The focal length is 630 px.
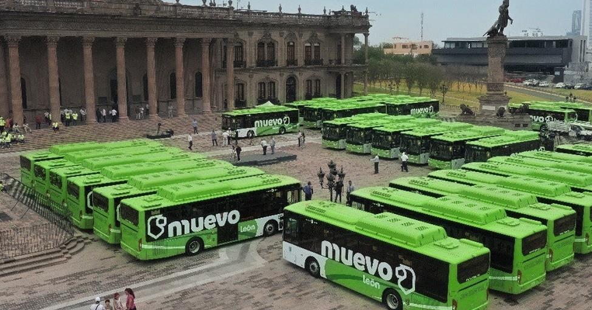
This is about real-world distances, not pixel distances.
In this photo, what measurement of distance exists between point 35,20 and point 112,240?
33.1 m

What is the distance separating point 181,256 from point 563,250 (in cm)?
1390

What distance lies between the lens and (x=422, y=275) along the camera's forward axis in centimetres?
1802

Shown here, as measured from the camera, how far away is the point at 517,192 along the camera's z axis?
23.7 meters

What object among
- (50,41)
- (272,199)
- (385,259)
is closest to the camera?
(385,259)

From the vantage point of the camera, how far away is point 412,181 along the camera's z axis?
27.0 m

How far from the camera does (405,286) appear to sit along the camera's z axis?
61.2 ft

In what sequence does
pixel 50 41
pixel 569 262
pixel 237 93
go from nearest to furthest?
pixel 569 262
pixel 50 41
pixel 237 93

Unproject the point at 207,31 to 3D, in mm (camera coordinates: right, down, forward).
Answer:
(-8721, -12284, 62992)

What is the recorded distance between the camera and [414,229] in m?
19.0

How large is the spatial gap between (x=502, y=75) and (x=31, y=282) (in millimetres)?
50074

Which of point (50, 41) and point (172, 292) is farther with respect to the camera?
point (50, 41)

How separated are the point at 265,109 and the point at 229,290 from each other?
3733cm

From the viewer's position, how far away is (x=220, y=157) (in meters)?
45.8

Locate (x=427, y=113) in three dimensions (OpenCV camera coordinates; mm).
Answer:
(14316, -4463, 68508)

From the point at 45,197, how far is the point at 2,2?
2694 centimetres

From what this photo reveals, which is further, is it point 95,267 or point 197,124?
point 197,124

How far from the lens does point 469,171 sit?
29.9 meters

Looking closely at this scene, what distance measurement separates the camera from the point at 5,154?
4588cm

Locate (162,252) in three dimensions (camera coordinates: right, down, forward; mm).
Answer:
(-4936, 3627, 23519)

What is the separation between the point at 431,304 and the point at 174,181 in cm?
1317

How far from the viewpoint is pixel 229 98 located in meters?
66.9

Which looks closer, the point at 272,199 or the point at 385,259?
the point at 385,259
